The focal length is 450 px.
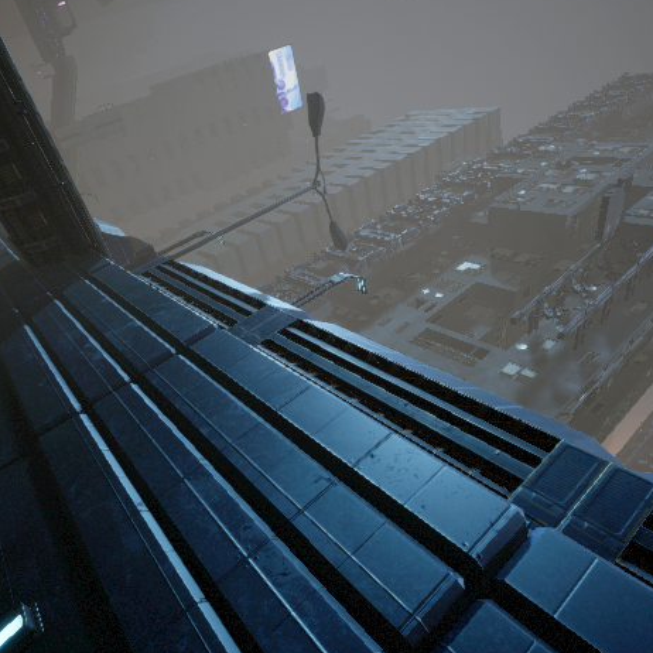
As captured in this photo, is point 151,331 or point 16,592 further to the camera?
point 151,331

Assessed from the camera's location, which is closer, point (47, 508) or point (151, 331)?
point (47, 508)

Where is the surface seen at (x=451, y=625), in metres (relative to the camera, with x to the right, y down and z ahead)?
(1.12, 2.70, 4.00)

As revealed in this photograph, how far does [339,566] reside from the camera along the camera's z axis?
4.18 m

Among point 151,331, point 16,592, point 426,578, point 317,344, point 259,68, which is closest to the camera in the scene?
point 426,578

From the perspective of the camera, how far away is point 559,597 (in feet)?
12.2

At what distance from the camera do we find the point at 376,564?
4140 millimetres

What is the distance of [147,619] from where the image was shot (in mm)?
3990

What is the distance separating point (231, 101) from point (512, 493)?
85.0 meters

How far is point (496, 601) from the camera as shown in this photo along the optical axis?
3.93 metres

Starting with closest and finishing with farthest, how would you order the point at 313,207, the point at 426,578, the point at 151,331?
the point at 426,578, the point at 151,331, the point at 313,207

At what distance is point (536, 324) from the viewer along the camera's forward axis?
2904cm

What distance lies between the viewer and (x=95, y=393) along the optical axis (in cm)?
729

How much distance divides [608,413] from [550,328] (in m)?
7.12

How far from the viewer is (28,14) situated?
48.5 m

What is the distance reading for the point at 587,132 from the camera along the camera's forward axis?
57723 millimetres

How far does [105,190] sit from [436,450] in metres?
75.2

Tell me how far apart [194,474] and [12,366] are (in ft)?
19.1

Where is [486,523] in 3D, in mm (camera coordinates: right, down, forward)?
(1507, 1885, 4327)

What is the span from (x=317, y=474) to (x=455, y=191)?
151 ft

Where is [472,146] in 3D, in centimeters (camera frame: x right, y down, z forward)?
(2196, -2728, 7454)

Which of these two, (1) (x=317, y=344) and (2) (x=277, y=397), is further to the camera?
(1) (x=317, y=344)

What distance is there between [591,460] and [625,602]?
185cm
